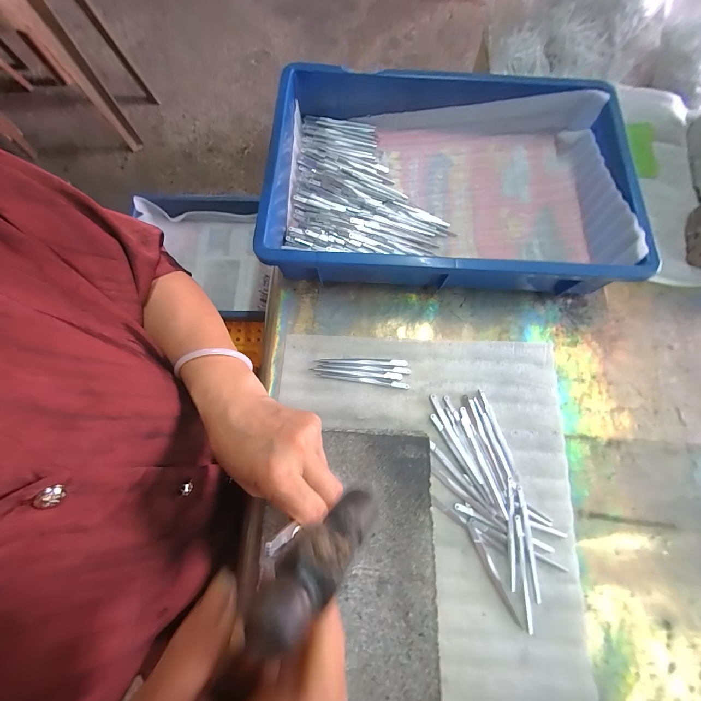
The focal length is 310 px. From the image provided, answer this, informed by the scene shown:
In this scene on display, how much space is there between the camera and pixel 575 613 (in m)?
0.301

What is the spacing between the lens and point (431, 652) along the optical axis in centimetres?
24.7

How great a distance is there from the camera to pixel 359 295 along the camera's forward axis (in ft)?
1.315

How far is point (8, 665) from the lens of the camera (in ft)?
0.489

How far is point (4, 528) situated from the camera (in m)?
0.159

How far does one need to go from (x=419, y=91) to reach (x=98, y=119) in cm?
161.8

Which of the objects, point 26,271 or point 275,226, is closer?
point 26,271

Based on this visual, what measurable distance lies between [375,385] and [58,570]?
28.2 cm

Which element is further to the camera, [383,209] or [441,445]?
[383,209]

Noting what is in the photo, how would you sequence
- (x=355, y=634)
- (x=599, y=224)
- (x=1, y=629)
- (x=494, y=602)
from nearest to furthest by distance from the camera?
(x=1, y=629) → (x=355, y=634) → (x=494, y=602) → (x=599, y=224)

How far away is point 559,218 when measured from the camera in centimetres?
42.7

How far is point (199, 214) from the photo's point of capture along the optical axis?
73.9 centimetres

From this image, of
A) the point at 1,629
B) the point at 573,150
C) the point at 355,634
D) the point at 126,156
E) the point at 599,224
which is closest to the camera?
the point at 1,629

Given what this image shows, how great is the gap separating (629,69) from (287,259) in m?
0.965

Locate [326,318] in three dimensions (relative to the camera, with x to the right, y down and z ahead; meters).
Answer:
(-0.030, -0.040, 0.394)

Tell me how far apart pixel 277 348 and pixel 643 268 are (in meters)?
0.409

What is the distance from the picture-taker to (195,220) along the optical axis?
75.1 cm

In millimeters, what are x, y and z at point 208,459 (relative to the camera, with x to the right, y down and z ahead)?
(-131, 101, 286)

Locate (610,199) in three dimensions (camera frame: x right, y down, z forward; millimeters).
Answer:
(315, -183, 377)

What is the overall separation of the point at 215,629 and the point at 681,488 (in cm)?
46.4

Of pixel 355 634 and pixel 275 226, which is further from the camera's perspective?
pixel 275 226

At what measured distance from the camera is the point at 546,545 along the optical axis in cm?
31.8

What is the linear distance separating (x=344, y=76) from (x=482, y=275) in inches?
12.49
